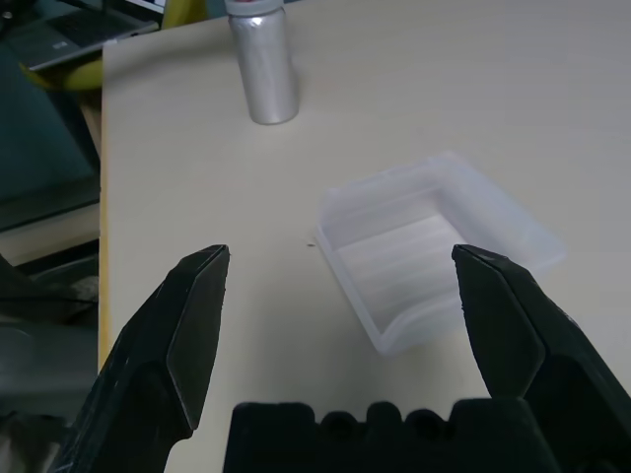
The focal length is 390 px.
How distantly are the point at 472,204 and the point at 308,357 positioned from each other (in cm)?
15.2

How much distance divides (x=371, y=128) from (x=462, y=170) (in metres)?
0.12

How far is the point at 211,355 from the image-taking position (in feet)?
0.33

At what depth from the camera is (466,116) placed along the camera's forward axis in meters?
0.37

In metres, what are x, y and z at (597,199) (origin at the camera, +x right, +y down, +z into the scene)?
(0.204, -0.025, 0.271)

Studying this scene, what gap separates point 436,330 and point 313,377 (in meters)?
0.07

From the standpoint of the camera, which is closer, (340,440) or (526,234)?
(340,440)

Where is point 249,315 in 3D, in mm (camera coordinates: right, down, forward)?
(-35, 48, 228)

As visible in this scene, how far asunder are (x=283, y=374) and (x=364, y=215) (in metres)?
0.12

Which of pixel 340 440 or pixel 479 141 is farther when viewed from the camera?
pixel 479 141

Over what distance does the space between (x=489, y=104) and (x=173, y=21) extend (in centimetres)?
57.3

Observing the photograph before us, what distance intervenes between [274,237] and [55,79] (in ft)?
1.99

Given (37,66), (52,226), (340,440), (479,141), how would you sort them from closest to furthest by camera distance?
1. (340,440)
2. (479,141)
3. (37,66)
4. (52,226)

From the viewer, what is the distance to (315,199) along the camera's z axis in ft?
0.99

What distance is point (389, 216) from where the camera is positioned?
0.27 m

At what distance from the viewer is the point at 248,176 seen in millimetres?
333

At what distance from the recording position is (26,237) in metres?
1.34

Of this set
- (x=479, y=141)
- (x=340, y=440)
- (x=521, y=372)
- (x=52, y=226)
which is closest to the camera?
(x=340, y=440)

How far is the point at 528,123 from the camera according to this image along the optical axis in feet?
1.15

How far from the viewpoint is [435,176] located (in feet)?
0.92

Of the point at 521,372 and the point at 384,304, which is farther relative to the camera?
the point at 384,304

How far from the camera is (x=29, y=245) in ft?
4.33

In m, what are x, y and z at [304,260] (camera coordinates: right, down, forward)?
(-0.003, 0.017, 0.256)
